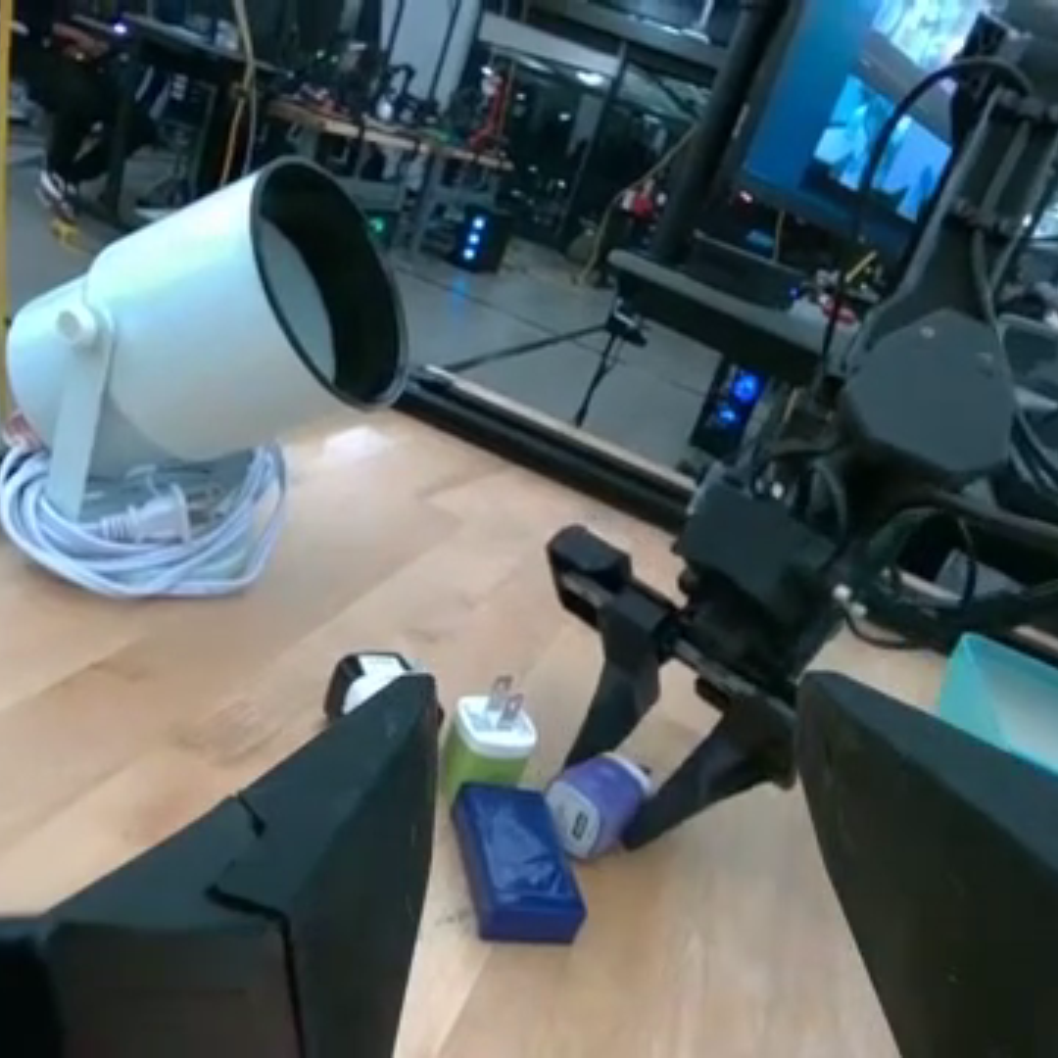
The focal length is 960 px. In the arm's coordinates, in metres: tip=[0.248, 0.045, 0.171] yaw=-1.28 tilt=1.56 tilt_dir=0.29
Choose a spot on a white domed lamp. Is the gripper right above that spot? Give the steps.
White domed lamp: at (213, 310)
Spot straight below the gripper: below the image
Gap right in the image ~ -0.127 m
Gap up in the image ~ 0.278 m
Image right, in the arm's axes = (cos(yaw), sin(yaw)) = (cos(-1.28), sin(-1.28)) = (0.287, -0.958)
Image up, in the arm's axes = (-sin(yaw), cos(yaw)) = (0.958, 0.287)
Move = gap right * image right + gap up * image up = -0.127 * (0.287, -0.958) + 0.278 * (0.958, 0.287) = (0.230, 0.201) m
New position = tip + move = (0.248, 0.045) + (0.230, 0.201) = (0.478, 0.246) m
Length of the move = sqrt(0.230**2 + 0.201**2) = 0.305 m
Lined up (within 0.02 m)? 0.305 >= 0.02, so no
